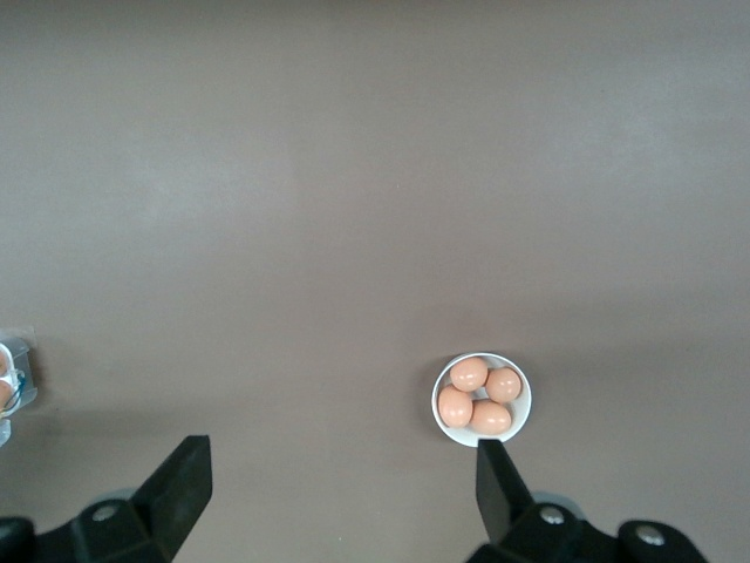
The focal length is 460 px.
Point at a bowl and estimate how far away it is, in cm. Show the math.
Pixel: (519, 407)
Edges: (433, 408), (529, 388)
Apparent span = sqrt((529 - 433)^2 + (408 - 388)^2) = 98 px
Physical span: about 12.1 cm
Depth = focal length * physical span / apparent span = 460 * 12.1 / 98 = 56.8 cm
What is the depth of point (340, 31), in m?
0.535
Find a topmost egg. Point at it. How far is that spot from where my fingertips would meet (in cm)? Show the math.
Where the fingertips would meet: pixel (347, 448), depth: about 16.4 cm
Topmost egg: pixel (470, 372), depth: about 53.8 cm
Forward = object depth - fingertip depth = 53.8 - 16.4 = 37.4 cm
Right of the fingertips: about 12.1 cm
Down from the fingertips: about 4.6 cm
Distance = sqrt(forward^2 + right^2 + down^2) = sqrt(37.4^2 + 12.1^2 + 4.6^2) = 39.6 cm
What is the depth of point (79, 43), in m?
0.547
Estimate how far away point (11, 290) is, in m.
0.594
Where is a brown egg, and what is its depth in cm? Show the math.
Pixel: (454, 404)
Edges: (455, 388), (455, 427)
Apparent span = 427 - 388 = 39 px
Physical span: about 4.6 cm
Depth = focal length * physical span / apparent span = 460 * 4.6 / 39 = 54.3 cm
